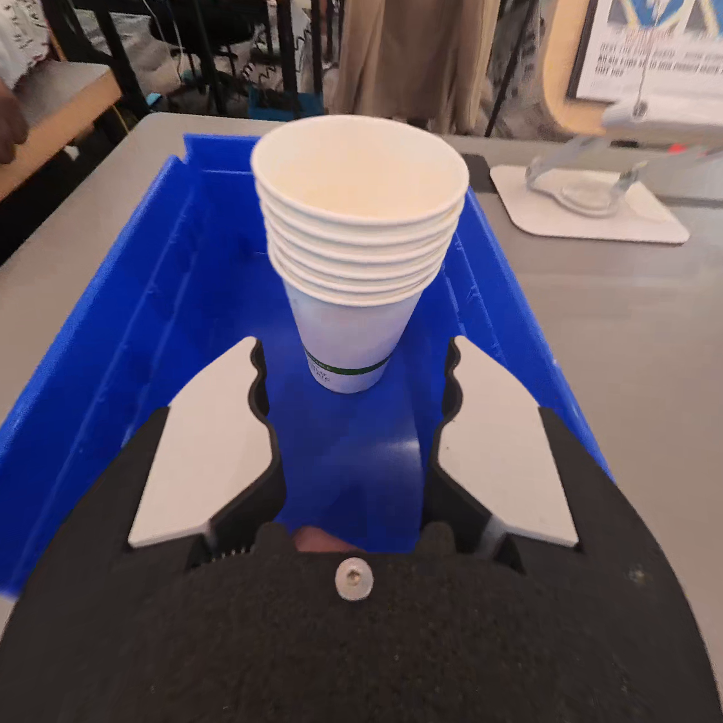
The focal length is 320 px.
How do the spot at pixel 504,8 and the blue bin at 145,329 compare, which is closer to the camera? The blue bin at 145,329
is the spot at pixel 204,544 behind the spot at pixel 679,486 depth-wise No
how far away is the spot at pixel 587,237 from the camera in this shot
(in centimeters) 38.2 centimetres
